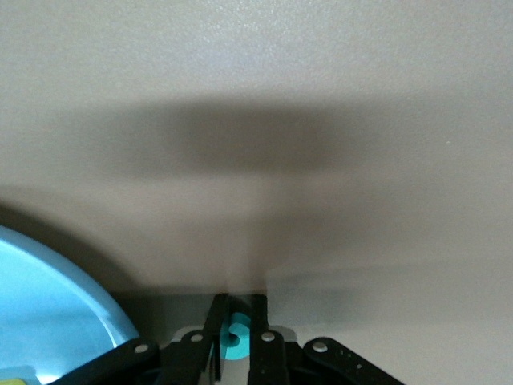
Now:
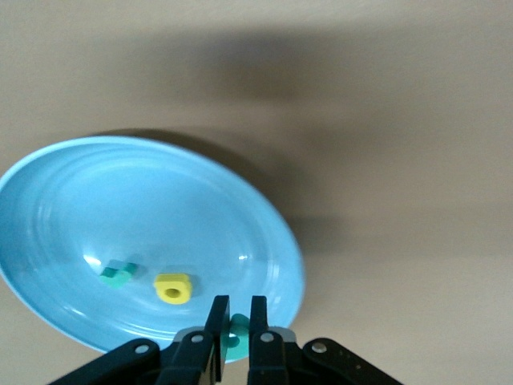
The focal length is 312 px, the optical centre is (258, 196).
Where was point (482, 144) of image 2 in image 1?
[354, 192]
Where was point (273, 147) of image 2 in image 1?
[100, 207]
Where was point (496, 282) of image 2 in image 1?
[425, 365]
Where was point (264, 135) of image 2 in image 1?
[84, 193]
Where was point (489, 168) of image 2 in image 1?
[372, 221]
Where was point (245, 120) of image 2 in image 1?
[58, 176]
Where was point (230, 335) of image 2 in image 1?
moved
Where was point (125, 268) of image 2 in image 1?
out of view
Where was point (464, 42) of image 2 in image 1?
[296, 72]
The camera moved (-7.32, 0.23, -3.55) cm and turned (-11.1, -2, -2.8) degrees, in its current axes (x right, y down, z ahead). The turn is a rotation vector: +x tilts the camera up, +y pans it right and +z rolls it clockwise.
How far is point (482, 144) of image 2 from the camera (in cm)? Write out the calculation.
Same point in image 1: (354, 192)
Lens distortion: small
Without the rotation = (354, 192) rotated by (11.1, 2, 2.8) degrees = (370, 135)
Parallax in x = 370 - 482 = -112 px
Pixels from centre = 370 - 258 = 112 px
Depth = (focal length × move right - pixels from centre × move ahead) / parallax = (312 × (-7.32) - 112 × (-3.55)) / (-112) = (-2283.84 - (-397.6)) / (-112) = -1886.24 / (-112) = 16.8 cm
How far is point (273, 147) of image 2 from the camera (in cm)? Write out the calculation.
Same point in image 1: (100, 207)
Lens distortion: small
Without the rotation = (100, 207) rotated by (11.1, 2, 2.8) degrees = (112, 139)
Parallax in x = 112 - 273 = -161 px
Pixels from centre = 112 - 258 = -146 px
Depth = (focal length × move right - pixels from centre × move ahead) / parallax = (312 × (-7.32) - (-146) × (-3.55)) / (-161) = (-2283.84 - 518.3) / (-161) = -2802.14 / (-161) = 17.4 cm
